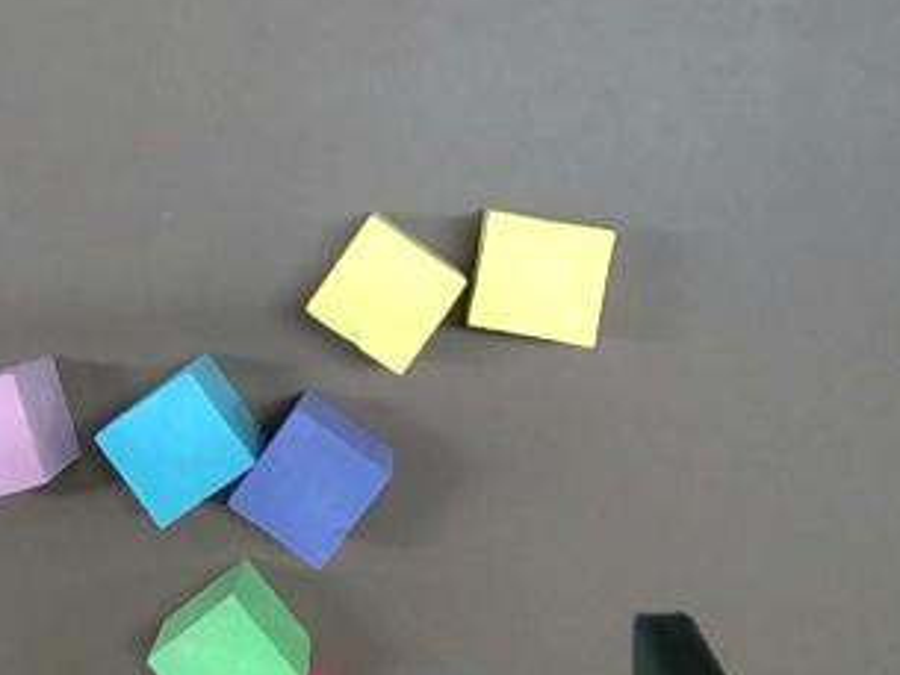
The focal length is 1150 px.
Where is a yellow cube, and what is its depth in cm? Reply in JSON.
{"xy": [385, 299], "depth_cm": 57.0}
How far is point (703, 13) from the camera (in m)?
0.621
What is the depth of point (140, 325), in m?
0.638
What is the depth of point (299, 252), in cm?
63.4
